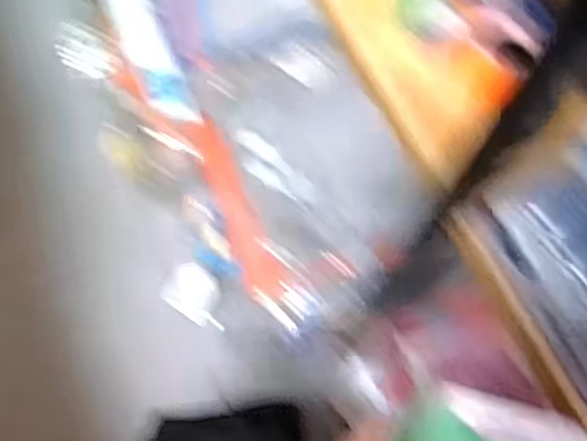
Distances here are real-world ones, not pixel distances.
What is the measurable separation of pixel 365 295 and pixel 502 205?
0.711ft

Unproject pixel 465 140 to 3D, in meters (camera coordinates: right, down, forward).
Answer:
(0.146, -0.067, 0.637)

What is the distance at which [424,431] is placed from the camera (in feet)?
1.08

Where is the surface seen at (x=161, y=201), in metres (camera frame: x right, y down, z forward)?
(-0.199, -0.027, 1.024)

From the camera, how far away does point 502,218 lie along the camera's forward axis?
1.959ft

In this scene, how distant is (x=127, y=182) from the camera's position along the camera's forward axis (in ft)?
3.48

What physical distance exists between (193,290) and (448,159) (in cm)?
41.8

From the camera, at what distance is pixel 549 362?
572 mm

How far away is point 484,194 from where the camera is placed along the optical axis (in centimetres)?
60.4

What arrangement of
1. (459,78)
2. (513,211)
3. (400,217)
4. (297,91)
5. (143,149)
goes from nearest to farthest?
(513,211) < (459,78) < (400,217) < (297,91) < (143,149)

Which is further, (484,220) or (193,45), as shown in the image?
(193,45)

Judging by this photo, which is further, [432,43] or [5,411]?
[5,411]

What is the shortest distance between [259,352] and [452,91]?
16.73 inches

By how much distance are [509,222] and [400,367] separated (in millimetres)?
255

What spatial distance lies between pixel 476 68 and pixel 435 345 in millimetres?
306

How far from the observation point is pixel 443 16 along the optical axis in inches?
26.73

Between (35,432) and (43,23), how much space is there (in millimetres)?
797

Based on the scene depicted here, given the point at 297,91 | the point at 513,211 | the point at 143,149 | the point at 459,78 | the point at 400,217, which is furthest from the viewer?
the point at 143,149

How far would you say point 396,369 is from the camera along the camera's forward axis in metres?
0.78

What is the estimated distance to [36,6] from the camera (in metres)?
1.36

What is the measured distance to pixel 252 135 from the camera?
797 mm

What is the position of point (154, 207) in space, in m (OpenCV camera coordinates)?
(-0.212, -0.019, 1.032)

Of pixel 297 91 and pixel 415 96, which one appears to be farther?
pixel 297 91
